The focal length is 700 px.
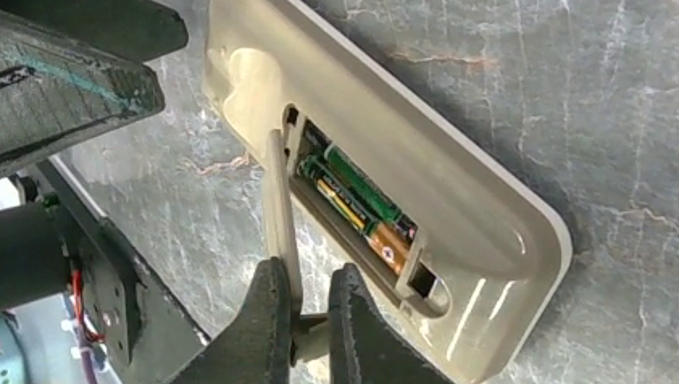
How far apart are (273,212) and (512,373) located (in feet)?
0.230

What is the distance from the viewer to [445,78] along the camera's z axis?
165 mm

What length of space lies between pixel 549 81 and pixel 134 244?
0.282 m

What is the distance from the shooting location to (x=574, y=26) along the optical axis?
135mm

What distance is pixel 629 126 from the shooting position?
13.1cm

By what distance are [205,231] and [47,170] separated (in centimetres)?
22.6

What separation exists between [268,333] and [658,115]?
80 millimetres

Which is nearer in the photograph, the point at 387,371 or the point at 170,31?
the point at 387,371

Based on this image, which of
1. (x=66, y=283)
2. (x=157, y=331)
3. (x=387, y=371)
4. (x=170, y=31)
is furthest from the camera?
(x=66, y=283)

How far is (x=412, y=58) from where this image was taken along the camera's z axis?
172 mm

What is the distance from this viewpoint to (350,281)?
13.1cm

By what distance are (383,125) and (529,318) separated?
0.174 ft

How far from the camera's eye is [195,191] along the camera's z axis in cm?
29.5

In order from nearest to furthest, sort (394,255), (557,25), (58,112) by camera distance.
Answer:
(557,25)
(394,255)
(58,112)

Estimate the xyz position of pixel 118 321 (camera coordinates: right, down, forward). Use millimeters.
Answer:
(-128, 75, 399)

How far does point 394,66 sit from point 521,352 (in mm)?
77

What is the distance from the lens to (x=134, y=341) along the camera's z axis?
40.1 centimetres

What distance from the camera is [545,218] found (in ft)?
0.462

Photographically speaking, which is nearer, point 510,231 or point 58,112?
point 510,231

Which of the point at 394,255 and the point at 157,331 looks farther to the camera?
the point at 157,331

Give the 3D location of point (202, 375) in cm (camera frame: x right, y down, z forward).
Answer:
(-1.7, 2.3, 8.6)

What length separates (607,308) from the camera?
0.144 meters

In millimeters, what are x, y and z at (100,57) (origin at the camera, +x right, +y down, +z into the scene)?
(-65, -37, 188)
